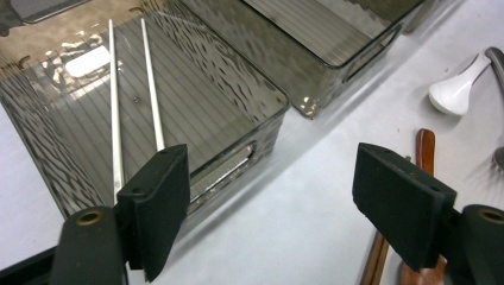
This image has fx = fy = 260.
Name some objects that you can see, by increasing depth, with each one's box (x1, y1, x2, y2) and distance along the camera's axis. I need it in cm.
1. white chopstick: [108, 19, 124, 204]; 22.5 cm
2. white chopstick: [141, 18, 165, 151]; 24.3 cm
3. clear gray plastic tray: [0, 5, 289, 216]; 26.6 cm
4. white ceramic spoon: [429, 53, 491, 115]; 27.3 cm
5. clear gray plastic tray: [169, 0, 423, 118]; 30.7 cm

